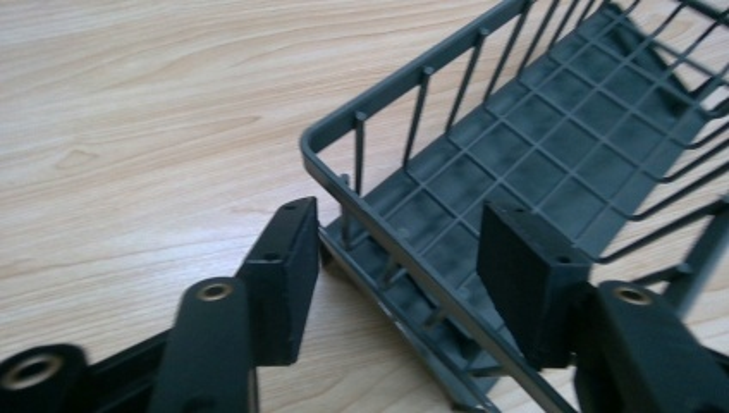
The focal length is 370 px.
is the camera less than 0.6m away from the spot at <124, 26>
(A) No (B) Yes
(B) Yes

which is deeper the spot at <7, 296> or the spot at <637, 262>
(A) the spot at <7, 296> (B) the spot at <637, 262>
(B) the spot at <637, 262>

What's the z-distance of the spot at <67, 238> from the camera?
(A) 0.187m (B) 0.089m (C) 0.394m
(A) 0.187m

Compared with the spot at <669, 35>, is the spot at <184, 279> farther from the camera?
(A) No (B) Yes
(A) No

